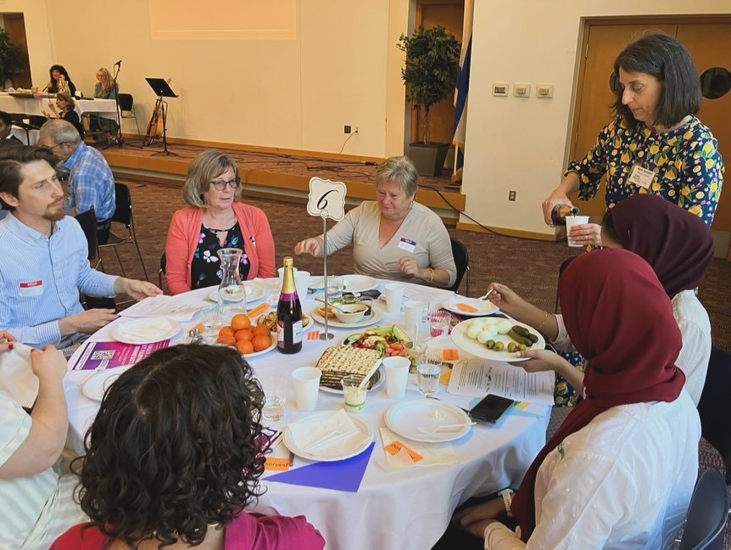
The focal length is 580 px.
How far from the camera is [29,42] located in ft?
36.9

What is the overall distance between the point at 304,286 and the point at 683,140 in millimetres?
1662

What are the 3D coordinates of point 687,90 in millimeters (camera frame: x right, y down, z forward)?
(1274, -730, 2312)

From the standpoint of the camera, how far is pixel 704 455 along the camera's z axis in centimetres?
276

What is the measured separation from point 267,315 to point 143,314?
48cm

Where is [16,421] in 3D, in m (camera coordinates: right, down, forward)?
(-0.77, 0.32, 1.29)

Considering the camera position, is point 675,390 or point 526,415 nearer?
point 675,390

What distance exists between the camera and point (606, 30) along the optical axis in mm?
5715

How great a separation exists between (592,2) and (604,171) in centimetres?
337

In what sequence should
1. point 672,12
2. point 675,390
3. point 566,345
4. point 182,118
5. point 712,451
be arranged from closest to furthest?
point 675,390
point 566,345
point 712,451
point 672,12
point 182,118

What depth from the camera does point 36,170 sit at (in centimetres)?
234

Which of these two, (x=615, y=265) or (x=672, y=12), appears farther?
(x=672, y=12)

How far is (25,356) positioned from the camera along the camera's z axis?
1644mm

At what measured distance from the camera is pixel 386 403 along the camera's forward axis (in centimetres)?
163

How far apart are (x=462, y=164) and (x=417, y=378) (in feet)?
18.1

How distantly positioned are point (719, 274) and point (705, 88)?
1782 mm

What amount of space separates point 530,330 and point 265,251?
1.45m

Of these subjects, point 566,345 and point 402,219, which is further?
point 402,219

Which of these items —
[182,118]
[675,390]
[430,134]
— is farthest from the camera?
[182,118]

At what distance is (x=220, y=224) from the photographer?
2.80 m

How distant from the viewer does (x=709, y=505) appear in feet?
3.66

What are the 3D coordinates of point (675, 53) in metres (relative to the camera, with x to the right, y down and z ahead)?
(1.21, -0.87, 2.29)

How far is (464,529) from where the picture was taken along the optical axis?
1553 mm
